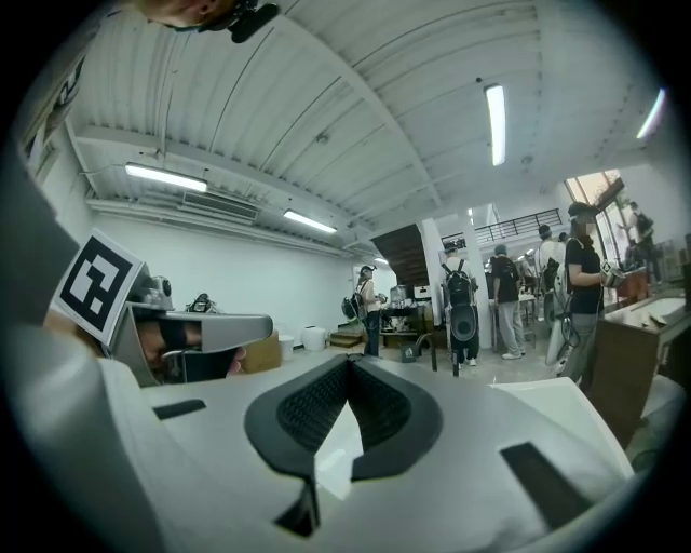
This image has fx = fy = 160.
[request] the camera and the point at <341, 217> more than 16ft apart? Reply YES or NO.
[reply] NO
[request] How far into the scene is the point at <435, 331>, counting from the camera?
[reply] Somewhere near 9.1ft.
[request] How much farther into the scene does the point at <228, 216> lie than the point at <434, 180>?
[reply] Approximately 1.0ft.
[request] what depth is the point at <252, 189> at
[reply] The depth is 7.0ft.
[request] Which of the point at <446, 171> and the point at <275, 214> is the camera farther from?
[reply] Farther: the point at <275, 214>
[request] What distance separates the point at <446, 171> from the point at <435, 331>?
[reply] Straight line: 9.1ft.
